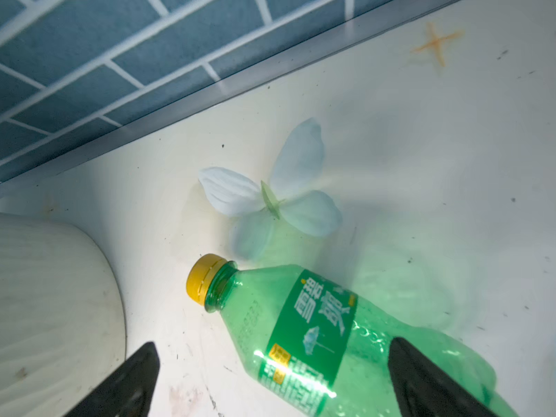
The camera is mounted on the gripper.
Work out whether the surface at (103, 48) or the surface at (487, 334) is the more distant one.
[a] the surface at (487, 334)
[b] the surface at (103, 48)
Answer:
[b]
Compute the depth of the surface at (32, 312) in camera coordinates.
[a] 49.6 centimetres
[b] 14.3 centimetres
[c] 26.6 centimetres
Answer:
[b]
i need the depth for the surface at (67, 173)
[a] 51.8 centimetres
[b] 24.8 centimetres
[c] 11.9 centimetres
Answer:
[b]
